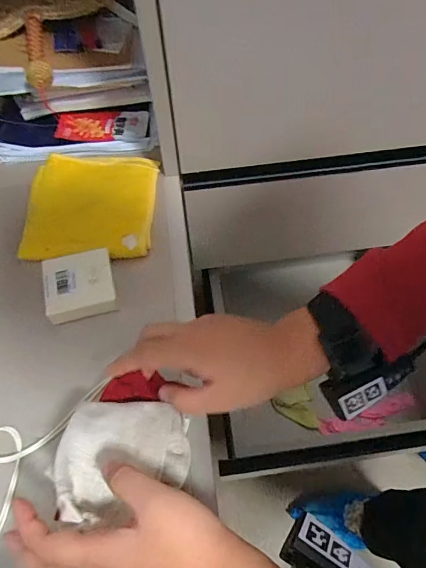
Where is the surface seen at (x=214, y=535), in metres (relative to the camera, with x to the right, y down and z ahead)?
(0.001, 0.151, 0.243)

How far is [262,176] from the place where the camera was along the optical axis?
55.6 cm

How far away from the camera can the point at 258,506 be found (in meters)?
1.030

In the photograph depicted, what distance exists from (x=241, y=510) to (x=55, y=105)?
981 millimetres

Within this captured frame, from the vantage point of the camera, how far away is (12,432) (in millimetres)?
381

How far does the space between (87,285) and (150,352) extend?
0.152m

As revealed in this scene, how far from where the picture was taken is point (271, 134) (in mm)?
495

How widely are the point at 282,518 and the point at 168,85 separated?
1.013m

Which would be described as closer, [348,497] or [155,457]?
[155,457]

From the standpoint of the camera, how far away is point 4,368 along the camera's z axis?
555 millimetres

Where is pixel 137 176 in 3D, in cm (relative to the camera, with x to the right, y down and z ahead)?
(-9.6, -13.6, 51.3)

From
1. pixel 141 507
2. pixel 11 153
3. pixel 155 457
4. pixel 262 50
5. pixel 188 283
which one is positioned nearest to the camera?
pixel 141 507

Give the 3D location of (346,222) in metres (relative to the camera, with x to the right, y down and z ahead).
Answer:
(0.246, -0.114, 0.743)

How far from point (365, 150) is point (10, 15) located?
48.5 centimetres

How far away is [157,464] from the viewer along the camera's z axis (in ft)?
1.013

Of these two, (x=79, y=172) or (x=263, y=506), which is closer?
(x=79, y=172)

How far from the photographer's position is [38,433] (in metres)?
0.383

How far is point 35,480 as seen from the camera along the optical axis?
0.363 m

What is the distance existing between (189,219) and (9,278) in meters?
0.318

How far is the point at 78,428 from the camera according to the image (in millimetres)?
312

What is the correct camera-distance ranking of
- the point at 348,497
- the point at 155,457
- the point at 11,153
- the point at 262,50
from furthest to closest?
the point at 348,497, the point at 11,153, the point at 262,50, the point at 155,457

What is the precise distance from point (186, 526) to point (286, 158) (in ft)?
1.425

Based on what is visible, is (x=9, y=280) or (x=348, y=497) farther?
(x=348, y=497)
